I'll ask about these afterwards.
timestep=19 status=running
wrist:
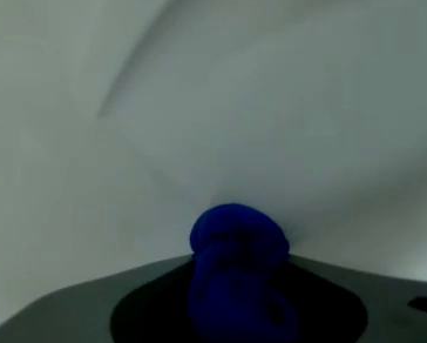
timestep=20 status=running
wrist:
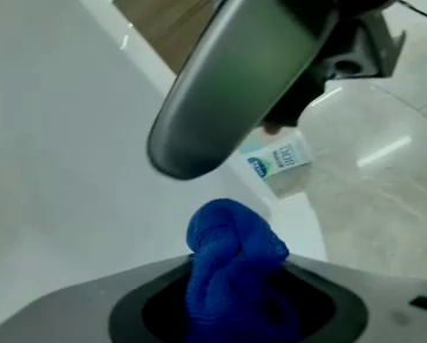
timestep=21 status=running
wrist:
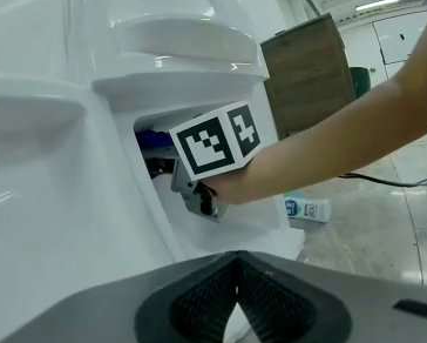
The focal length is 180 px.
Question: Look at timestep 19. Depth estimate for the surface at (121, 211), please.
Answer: roughly 4.3 inches

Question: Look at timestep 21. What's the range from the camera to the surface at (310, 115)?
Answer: roughly 32.8 inches

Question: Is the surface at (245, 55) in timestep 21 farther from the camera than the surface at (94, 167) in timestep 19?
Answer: yes

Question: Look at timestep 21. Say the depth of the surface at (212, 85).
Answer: roughly 9.2 inches

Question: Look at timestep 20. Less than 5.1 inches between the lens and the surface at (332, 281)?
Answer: yes

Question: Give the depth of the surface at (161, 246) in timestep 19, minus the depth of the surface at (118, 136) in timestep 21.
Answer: -2.0 inches

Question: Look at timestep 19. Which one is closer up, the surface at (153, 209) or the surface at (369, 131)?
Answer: the surface at (369, 131)

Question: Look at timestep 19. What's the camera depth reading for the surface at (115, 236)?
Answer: roughly 4.4 inches

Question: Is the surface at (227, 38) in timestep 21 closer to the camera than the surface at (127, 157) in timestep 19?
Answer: no

